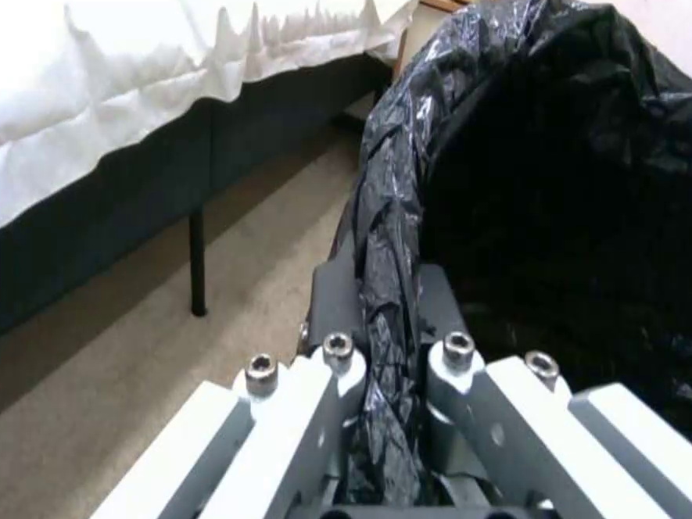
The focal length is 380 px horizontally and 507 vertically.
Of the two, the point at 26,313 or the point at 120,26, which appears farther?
the point at 26,313

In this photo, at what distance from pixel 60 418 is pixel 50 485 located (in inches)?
3.02

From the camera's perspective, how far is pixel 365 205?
11.4cm

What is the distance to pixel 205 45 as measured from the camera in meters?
0.39

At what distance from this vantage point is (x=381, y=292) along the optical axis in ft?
0.33

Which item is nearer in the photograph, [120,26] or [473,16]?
[473,16]

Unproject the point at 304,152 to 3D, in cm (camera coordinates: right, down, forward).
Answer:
(-14.1, -27.6, 129.2)

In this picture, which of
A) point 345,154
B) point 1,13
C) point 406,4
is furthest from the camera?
point 345,154

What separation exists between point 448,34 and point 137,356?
628 mm

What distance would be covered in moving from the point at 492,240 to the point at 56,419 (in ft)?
1.95

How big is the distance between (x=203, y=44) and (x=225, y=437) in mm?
391

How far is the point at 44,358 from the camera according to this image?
56.7 centimetres

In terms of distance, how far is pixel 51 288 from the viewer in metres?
0.37

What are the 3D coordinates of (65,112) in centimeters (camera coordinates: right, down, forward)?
(-20.9, -8.2, 27.5)

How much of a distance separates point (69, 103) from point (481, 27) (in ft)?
0.96

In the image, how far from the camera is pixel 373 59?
1.08 m

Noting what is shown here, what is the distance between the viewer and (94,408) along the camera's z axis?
533mm

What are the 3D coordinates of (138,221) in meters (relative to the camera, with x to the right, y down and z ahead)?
(-0.254, -0.035, 0.457)

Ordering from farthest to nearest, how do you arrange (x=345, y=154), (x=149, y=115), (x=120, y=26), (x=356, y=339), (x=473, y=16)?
(x=345, y=154) > (x=149, y=115) > (x=120, y=26) > (x=473, y=16) > (x=356, y=339)

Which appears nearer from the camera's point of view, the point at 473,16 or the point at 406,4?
the point at 473,16

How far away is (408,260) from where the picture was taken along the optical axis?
4.09 inches

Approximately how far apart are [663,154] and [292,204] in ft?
3.00

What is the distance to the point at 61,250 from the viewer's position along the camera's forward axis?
36.8 centimetres
